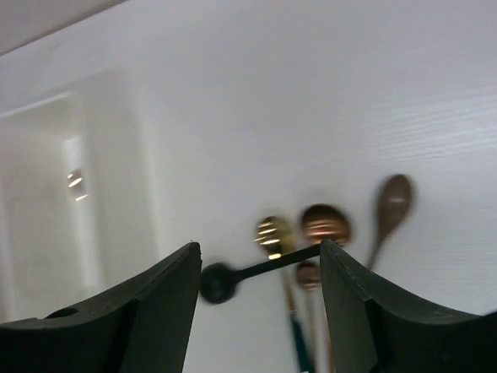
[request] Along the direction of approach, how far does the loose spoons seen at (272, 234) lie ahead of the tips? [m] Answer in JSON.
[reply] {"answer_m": 0.108}
